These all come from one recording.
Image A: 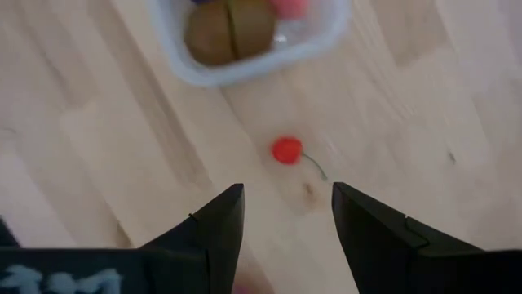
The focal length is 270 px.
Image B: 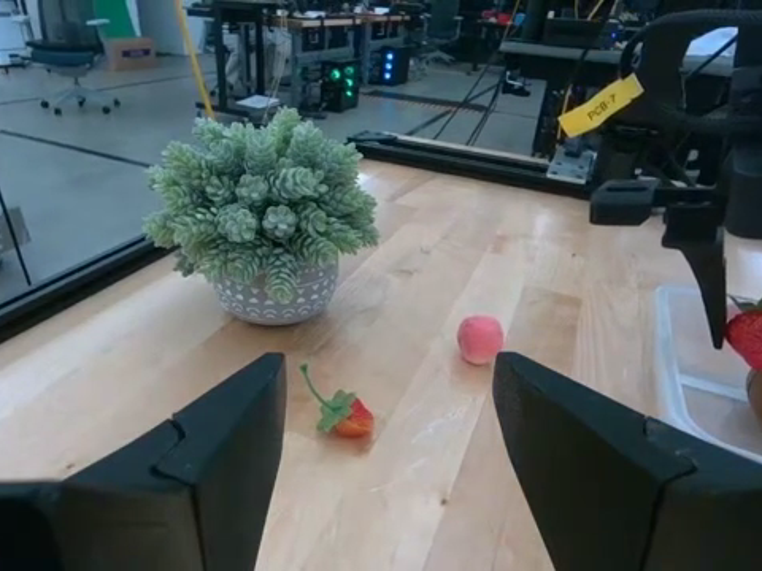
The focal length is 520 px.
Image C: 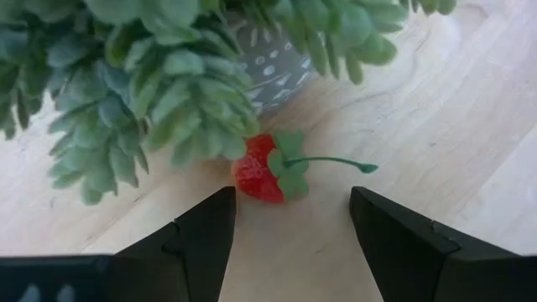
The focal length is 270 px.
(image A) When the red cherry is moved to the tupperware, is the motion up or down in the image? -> Up
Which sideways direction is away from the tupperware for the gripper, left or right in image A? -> Right
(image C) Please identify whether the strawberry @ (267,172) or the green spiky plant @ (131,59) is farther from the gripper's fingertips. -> The green spiky plant
